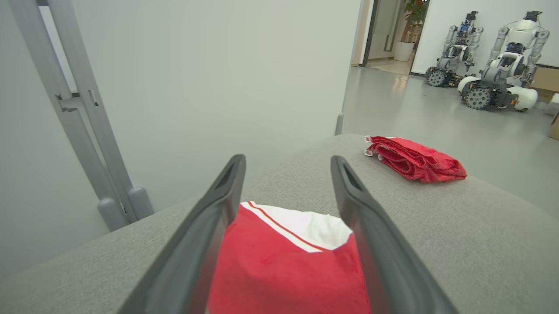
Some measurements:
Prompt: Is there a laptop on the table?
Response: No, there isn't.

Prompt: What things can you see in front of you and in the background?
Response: I can see red and white cloth items on a grey table, two gripper fingers, a white panel, a grey metal frame, wheeled robots and a plant.

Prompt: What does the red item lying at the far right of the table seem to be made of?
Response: It seems to be made of fabric.

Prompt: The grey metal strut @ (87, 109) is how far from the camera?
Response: The camera is 42.9 centimeters from the grey metal strut @ (87, 109).

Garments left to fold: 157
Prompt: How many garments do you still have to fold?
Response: I still have 157 garments to fold.

